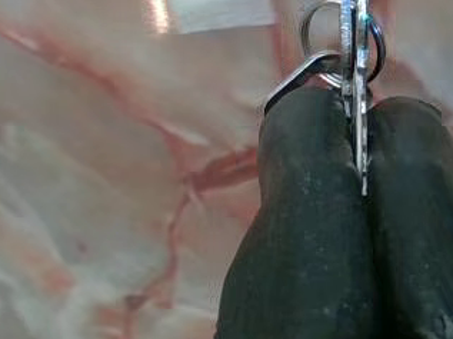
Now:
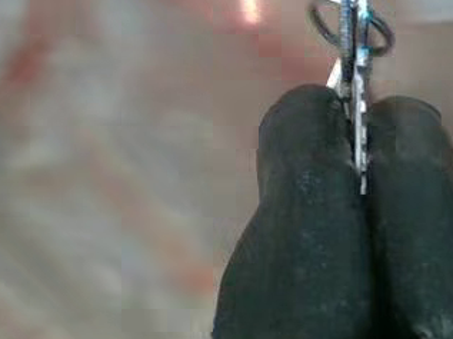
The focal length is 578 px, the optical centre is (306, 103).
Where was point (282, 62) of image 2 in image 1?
[88, 78]
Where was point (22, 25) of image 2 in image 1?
out of view
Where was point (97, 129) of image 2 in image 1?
out of view
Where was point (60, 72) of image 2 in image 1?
out of view
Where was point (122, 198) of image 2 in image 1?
out of view
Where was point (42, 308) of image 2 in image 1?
out of view
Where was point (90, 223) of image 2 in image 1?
out of view
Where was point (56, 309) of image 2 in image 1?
out of view
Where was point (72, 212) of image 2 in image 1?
out of view
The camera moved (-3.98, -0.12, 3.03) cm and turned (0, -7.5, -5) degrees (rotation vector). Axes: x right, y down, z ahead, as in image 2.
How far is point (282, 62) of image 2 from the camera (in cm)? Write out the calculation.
Match in image 1: (88, 78)
Lens distortion: small
With the camera's turn undone = (88, 78) rotated by (0, 7.5, 5) degrees = (174, 64)
Disparity in x = 174 - 282 = -108 px
Pixels from centre = 174 - 306 = -132 px
Depth = (focal length × move right - pixels from centre × move ahead) / disparity = (578 × (-3.98) - (-132) × 3.03) / (-108) = (-2300.44 - (-399.96)) / (-108) = -1900.48 / (-108) = 17.6 cm
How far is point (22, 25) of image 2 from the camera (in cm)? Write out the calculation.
Match in image 1: out of view, so can't triangulate
Depth ≈ 22.8 cm
